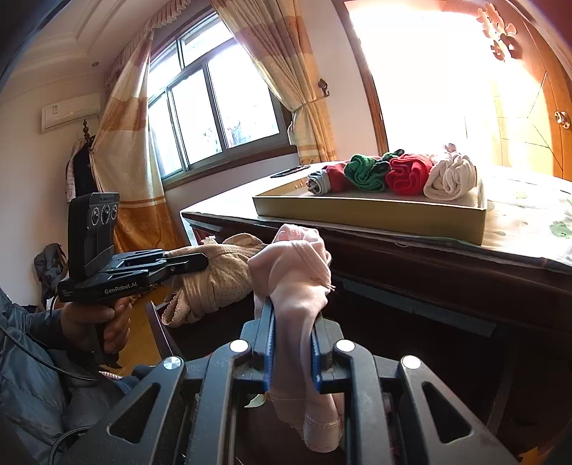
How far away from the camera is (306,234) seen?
0.426ft

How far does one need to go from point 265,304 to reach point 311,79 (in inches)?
54.05

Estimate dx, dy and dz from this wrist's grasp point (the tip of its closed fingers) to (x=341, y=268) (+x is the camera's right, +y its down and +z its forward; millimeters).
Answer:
(55, -13, 95)

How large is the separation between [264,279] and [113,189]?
7.032 ft

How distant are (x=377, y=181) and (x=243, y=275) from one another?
22.9 cm

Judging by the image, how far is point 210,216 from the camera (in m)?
0.456

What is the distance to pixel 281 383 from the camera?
0.297 feet

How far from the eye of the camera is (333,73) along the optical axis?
997 millimetres

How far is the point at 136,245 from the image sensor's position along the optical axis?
1686mm

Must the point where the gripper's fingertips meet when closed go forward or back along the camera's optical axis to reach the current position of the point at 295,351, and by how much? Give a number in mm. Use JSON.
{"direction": "back", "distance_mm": 39}

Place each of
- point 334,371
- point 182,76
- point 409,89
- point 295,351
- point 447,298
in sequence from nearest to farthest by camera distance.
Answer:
point 334,371 < point 295,351 < point 447,298 < point 409,89 < point 182,76

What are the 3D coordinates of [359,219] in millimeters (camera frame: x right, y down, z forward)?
(69, -26, 206)

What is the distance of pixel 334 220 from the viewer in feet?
0.753

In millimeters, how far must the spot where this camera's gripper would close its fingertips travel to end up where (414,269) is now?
108

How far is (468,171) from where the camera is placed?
18.5 cm

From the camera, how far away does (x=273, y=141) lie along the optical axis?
1.364 m

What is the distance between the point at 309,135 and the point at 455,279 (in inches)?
48.44

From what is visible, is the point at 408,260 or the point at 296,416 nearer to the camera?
the point at 296,416

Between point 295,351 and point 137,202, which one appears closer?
point 295,351

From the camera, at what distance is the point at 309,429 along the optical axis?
0.077 metres

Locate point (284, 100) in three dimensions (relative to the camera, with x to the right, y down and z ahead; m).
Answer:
(-0.021, -0.874, 1.114)

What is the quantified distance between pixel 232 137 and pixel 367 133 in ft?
3.346

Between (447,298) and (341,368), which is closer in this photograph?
(341,368)

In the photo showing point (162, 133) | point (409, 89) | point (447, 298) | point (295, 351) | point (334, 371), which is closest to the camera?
point (334, 371)

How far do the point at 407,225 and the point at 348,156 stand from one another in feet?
3.974

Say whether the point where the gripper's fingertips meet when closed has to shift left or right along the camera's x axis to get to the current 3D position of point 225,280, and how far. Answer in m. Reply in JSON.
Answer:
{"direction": "left", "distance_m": 0.069}

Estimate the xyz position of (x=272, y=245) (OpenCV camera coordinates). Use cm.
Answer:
(-0.9, 0.0, 12.0)
